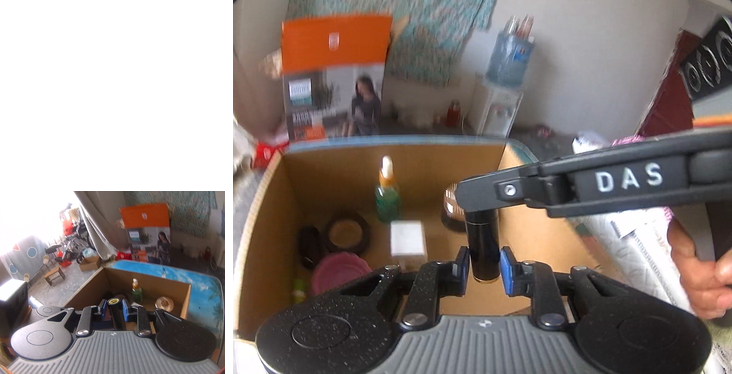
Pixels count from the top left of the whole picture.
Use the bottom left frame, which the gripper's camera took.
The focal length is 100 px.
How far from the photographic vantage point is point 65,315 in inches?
2.99

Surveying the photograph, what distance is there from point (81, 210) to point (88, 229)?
304mm

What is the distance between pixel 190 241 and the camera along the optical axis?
3.808 ft

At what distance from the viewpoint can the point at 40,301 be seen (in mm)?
1339

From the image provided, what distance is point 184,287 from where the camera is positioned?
244mm

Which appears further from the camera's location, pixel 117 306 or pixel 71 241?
pixel 71 241

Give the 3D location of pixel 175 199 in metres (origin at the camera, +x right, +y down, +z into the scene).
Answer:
(0.811, -1.032, 0.922)

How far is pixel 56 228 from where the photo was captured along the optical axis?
1.945 meters

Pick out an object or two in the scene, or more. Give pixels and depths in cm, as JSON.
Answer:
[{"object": "blue beach-print table", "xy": [203, 289], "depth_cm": 31.4}]

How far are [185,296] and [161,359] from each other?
293 mm

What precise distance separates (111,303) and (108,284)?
31.7 cm

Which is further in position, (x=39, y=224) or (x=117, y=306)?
(x=39, y=224)

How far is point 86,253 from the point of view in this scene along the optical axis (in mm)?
1740

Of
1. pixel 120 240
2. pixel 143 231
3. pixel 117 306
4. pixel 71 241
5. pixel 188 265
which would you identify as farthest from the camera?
pixel 71 241

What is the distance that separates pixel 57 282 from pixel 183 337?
6.003 feet

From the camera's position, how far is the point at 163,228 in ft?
2.588

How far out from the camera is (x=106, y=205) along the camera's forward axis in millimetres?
1137

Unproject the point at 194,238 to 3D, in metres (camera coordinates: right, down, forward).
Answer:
(1.127, -0.539, 1.082)
